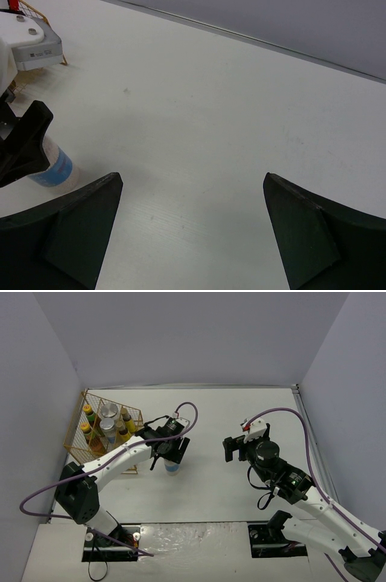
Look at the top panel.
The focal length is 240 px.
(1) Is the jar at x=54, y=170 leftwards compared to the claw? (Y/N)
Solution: Y.
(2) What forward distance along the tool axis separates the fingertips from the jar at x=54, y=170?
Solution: About 11.0 cm, forward only.
